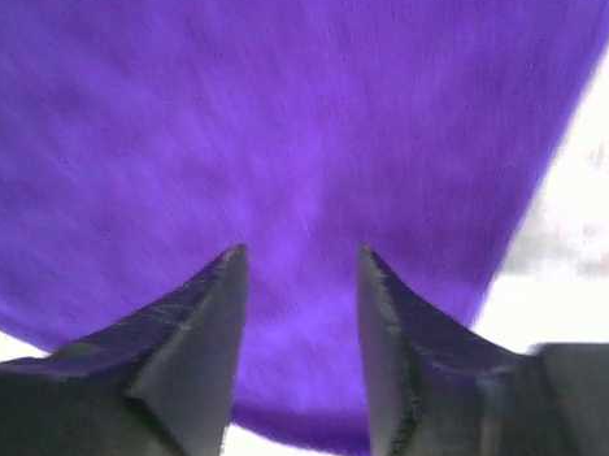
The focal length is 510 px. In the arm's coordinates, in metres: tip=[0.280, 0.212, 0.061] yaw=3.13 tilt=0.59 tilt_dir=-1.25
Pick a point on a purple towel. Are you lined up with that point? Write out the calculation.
Purple towel: pixel (147, 78)
Going straight down, the gripper lands at: (330, 208)
Offset right in the picture ≈ -0.070 m
Offset up in the picture ≈ 0.047 m
Picture right, in the arm's axes = (cos(yaw), sin(yaw)) = (cos(3.13), sin(3.13)) = (-1.000, 0.012)
Picture up, in the arm's axes = (-sin(yaw), cos(yaw)) = (-0.012, -1.000)
Move = offset right · picture right + offset up · picture up = -0.070 · (-1.000, 0.012) + 0.047 · (-0.012, -1.000) = (0.069, -0.048) m
Goal = tip + move = (0.280, 0.212) + (0.069, -0.048) = (0.349, 0.164) m
Distance to move = √(0.069² + (-0.048)²) = 0.084 m
Lined up (within 0.02 m)? 0.084 ≥ 0.02, so no
